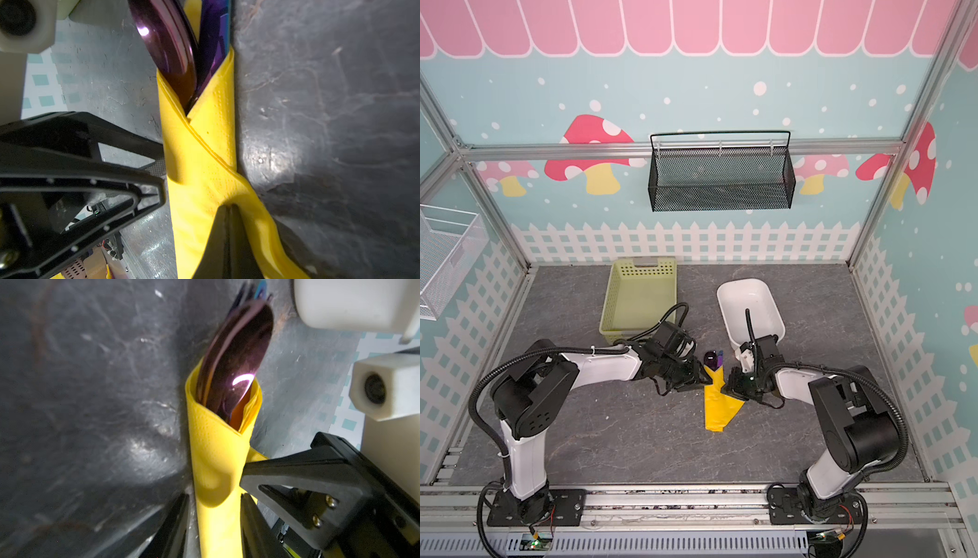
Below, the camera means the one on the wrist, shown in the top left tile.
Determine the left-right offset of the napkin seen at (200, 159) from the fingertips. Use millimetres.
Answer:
left 13 millimetres
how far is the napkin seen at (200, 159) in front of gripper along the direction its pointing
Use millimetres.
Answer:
8 millimetres
